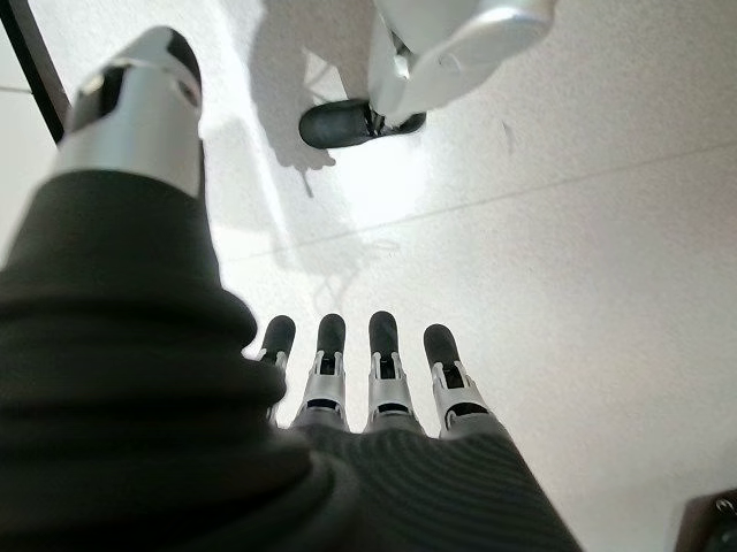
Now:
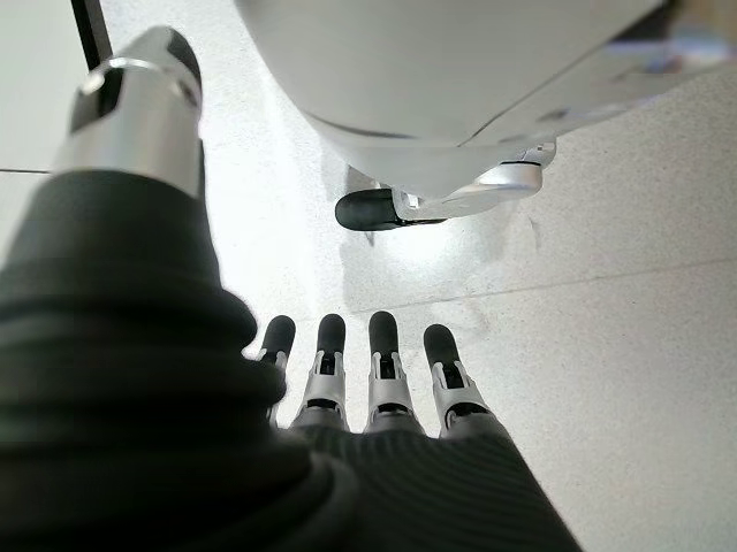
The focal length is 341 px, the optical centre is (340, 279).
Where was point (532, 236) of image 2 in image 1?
[505, 141]
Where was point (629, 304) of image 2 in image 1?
[593, 205]
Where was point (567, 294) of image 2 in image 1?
[536, 201]
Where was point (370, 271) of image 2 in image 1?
[341, 193]
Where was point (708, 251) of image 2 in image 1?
[668, 147]
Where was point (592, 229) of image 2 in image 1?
[562, 130]
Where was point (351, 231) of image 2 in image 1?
[318, 149]
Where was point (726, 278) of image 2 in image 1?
[682, 173]
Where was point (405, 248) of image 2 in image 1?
[377, 164]
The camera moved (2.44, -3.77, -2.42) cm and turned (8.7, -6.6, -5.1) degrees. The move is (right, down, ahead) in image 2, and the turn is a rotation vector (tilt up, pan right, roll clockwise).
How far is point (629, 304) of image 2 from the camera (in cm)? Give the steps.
In image 1: (593, 205)
Lens distortion: small
With the camera's turn undone = (593, 205) rotated by (-8.7, 6.6, 5.1) degrees = (659, 279)
Shift in x = 659 - 629 = 30 px
Pixels from centre = 659 - 340 = 319 px
Depth = (focal length * move right - pixels from centre * move ahead) / shift = (341 * 2.44 - 319 * (-2.42)) / 30 = (832.04 - (-771.98)) / 30 = 1604.02 / 30 = 53.5 cm
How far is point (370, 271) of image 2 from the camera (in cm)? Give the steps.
In image 1: (341, 193)
Lens distortion: small
With the camera's turn undone = (341, 193) rotated by (-8.7, 6.6, 5.1) degrees = (385, 248)
Shift in y = 248 - 271 = -23 px
Pixels from centre = 248 - 279 = -31 px
Depth = (focal length * move down - pixels from centre * move ahead) / shift = (341 * (-3.77) - (-31) * (-2.42)) / (-23) = (-1285.57 - 75.02) / (-23) = -1360.59 / (-23) = 59.2 cm
